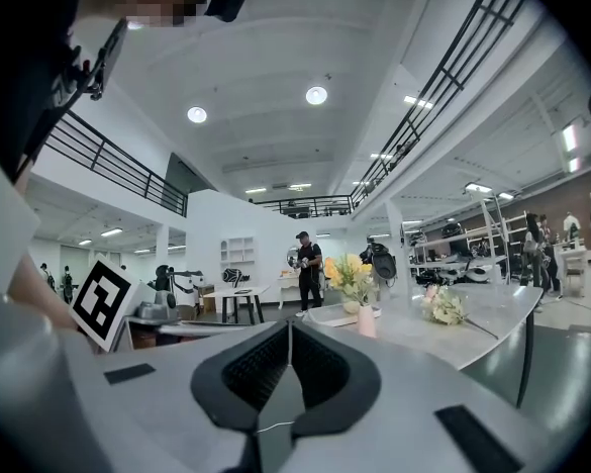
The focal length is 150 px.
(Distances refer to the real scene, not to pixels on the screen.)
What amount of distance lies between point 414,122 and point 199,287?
603.9 cm

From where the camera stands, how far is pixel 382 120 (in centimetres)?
404.6

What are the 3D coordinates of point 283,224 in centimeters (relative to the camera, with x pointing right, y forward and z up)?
(-31.8, 398.9, 30.5)

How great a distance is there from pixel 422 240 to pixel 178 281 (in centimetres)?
514.9

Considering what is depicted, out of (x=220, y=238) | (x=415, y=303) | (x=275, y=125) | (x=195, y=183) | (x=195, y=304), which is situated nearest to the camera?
(x=415, y=303)

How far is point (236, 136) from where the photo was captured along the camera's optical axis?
5.083 m

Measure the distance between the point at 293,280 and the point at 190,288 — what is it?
2445mm

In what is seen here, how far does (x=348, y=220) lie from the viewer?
570.6 centimetres

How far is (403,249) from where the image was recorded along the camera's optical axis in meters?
2.923

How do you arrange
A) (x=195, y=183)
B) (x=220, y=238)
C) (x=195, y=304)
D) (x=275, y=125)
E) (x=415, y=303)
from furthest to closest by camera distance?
(x=195, y=183), (x=275, y=125), (x=220, y=238), (x=195, y=304), (x=415, y=303)

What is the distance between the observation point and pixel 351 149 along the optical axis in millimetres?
5201

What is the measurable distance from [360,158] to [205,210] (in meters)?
6.410

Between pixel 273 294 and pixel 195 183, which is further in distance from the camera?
pixel 195 183

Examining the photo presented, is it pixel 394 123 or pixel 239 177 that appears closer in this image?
pixel 394 123

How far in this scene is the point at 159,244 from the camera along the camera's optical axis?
3.188 metres

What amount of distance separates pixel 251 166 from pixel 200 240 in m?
4.413

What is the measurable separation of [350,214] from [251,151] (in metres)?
4.853

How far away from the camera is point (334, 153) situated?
634.5 centimetres

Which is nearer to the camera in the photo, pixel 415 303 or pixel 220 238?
pixel 415 303

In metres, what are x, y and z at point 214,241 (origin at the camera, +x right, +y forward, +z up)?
(-2.253, 3.962, -0.114)

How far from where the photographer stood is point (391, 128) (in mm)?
4293

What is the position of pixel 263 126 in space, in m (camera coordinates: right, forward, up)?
(-1.161, 4.890, 4.023)

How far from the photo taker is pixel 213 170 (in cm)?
606.6
